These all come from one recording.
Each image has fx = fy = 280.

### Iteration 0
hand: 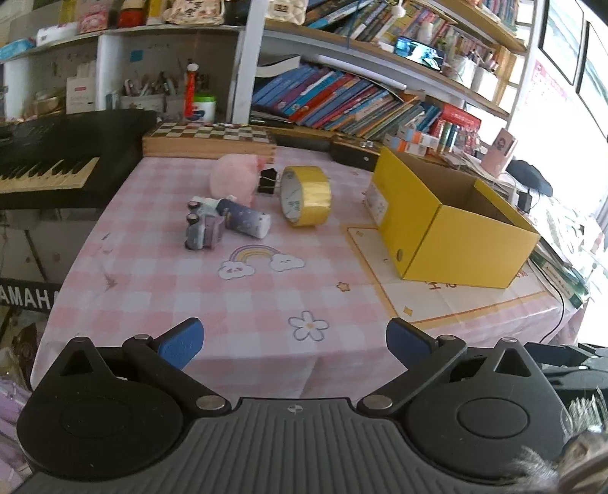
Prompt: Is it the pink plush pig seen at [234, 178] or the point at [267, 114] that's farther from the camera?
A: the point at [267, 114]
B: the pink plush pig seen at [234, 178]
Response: A

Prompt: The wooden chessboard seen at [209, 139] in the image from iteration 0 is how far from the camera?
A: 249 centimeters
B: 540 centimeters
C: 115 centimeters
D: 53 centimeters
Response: D


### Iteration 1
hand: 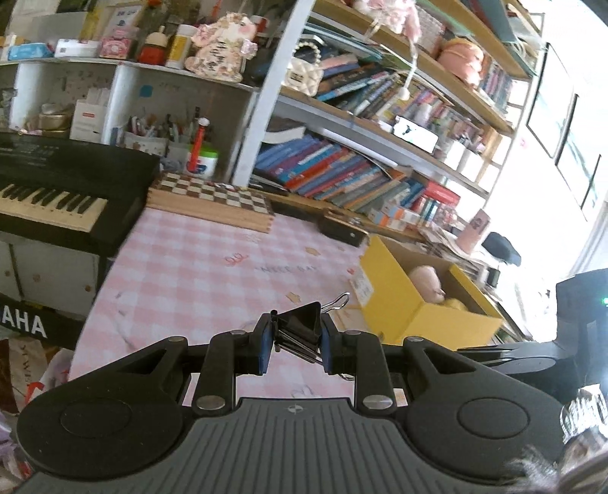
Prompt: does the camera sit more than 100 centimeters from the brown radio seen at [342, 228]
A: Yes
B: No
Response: B

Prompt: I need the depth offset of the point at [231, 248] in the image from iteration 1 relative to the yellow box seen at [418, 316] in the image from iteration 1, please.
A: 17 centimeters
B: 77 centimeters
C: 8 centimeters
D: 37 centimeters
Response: A

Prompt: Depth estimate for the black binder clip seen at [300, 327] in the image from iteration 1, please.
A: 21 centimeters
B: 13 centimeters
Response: B

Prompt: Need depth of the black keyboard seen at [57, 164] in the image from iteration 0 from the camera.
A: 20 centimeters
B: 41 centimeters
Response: B

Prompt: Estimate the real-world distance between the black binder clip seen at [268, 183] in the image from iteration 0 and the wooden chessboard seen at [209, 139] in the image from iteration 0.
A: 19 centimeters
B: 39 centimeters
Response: A

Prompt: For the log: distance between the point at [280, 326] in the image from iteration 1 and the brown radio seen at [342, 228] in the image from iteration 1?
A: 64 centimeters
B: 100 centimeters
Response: A

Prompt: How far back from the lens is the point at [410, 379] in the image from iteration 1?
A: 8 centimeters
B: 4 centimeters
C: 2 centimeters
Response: A

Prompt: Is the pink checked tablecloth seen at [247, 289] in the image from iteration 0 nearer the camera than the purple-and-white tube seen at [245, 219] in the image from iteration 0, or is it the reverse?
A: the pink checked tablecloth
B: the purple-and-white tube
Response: A

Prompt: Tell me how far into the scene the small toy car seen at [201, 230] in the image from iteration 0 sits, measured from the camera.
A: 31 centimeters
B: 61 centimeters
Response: A

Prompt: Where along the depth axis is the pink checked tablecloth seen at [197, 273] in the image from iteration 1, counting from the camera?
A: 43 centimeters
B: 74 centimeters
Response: A

